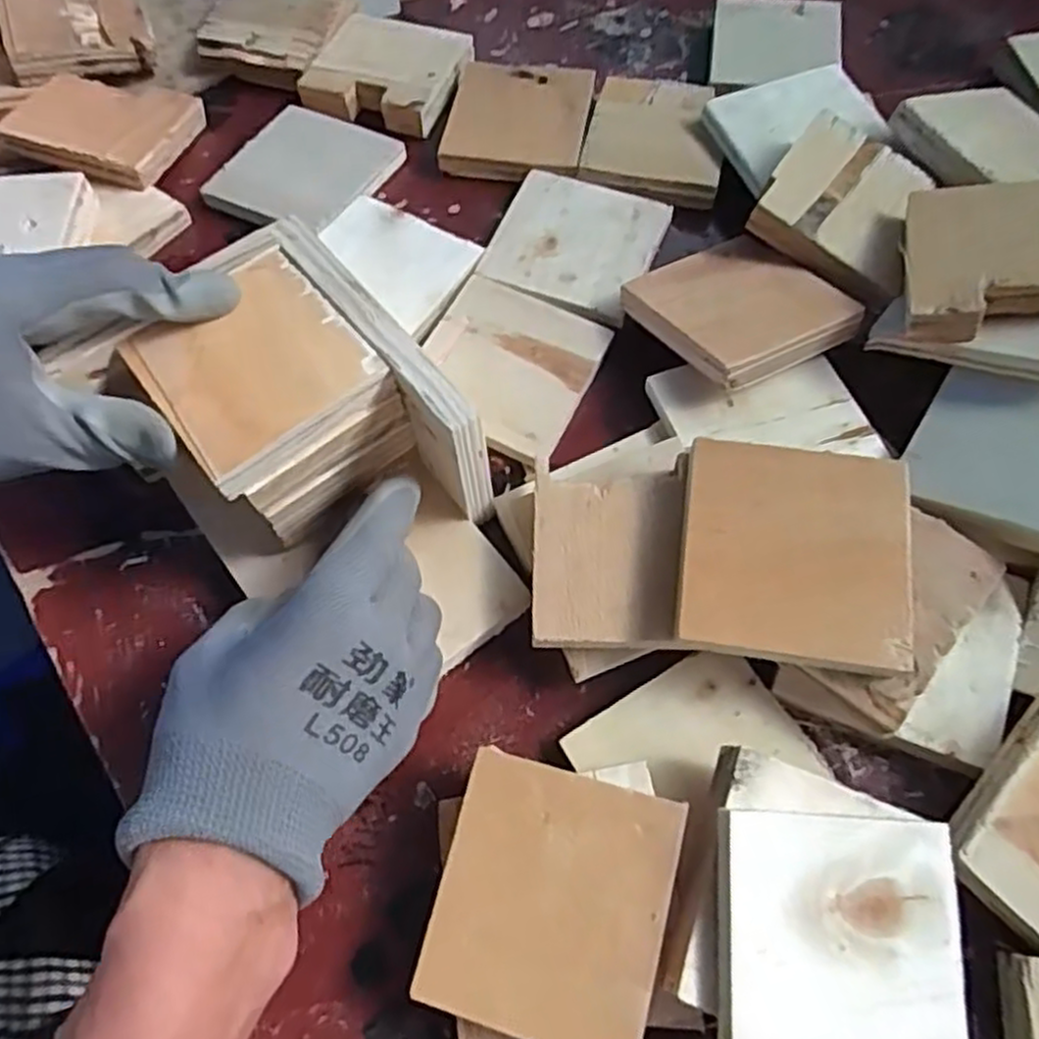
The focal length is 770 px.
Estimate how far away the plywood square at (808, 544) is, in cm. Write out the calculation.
Opposite edges: (679, 560), (912, 562)
True size ≈ 9.6 cm
Size in the image = √((912 − 679)² + (562 − 560)²) = 233 px
Depth = focal length × true size ÷ size in the image = 770 × 9.6 ÷ 233 = 31.7 cm
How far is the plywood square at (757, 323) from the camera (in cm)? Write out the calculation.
Opposite edges: (620, 297), (864, 315)
True size ≈ 12.8 cm
Size in the image = √((864 − 620)² + (315 − 297)²) = 245 px
Depth = focal length × true size ÷ size in the image = 770 × 12.8 ÷ 245 = 40.2 cm
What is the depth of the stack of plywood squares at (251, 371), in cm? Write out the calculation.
Opposite edges: (209, 256), (376, 476)
True size ≈ 12.4 cm
Size in the image = √((376 − 209)² + (476 − 256)²) = 276 px
Depth = focal length × true size ÷ size in the image = 770 × 12.4 ÷ 276 = 34.6 cm
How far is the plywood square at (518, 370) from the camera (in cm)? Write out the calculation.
Opposite edges: (435, 326), (580, 403)
True size ≈ 8.9 cm
Size in the image = √((580 − 435)² + (403 − 326)²) = 164 px
Depth = focal length × true size ÷ size in the image = 770 × 8.9 ÷ 164 = 41.8 cm
